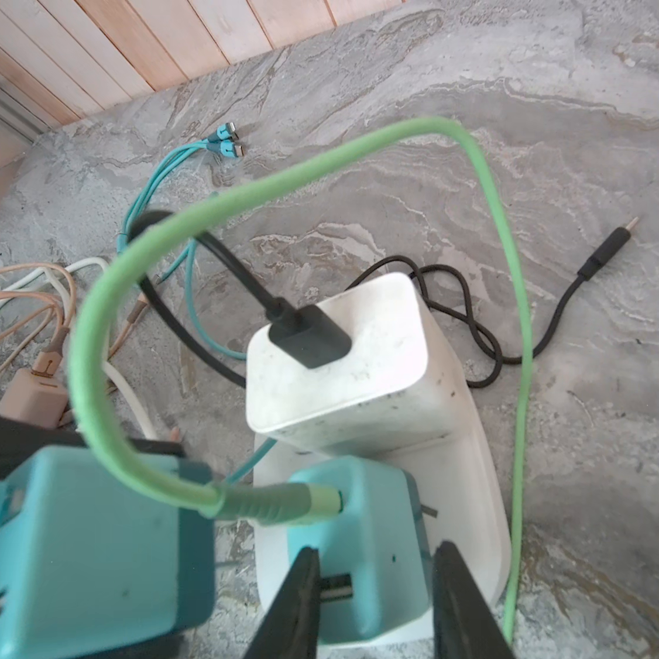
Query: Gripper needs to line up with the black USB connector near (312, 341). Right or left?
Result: Left.
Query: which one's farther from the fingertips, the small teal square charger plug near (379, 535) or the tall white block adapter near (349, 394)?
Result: The tall white block adapter.
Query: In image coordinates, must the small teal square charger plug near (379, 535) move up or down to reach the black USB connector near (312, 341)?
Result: Up.
